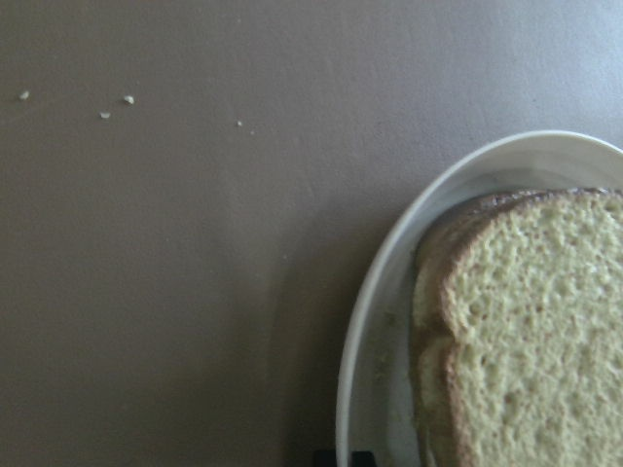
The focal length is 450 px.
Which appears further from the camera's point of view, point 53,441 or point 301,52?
point 301,52

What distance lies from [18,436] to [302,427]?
8.6cm

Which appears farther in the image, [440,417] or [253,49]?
[253,49]

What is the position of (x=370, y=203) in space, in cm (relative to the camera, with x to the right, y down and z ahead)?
(2.2, -1.2, 17.1)

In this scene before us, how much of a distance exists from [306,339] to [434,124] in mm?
100

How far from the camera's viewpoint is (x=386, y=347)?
0.171 metres

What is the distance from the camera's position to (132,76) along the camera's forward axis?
0.141 meters

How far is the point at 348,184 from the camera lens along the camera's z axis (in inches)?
6.61

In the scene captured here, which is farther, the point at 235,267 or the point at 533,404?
the point at 235,267

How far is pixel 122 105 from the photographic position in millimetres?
140

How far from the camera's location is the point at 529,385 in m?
0.131

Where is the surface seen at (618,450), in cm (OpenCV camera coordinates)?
(9.3, 6.5, 13.7)

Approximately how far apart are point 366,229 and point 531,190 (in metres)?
0.085

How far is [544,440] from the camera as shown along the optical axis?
130 millimetres

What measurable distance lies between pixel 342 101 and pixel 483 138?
6.7cm

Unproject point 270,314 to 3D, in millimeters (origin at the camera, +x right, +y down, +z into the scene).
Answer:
(-14, 27, 155)

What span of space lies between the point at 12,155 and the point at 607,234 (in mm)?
181

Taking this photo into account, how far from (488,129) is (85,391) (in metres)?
0.180

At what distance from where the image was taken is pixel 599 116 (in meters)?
0.221

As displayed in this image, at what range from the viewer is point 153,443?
14.0 centimetres

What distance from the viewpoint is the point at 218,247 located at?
0.149m
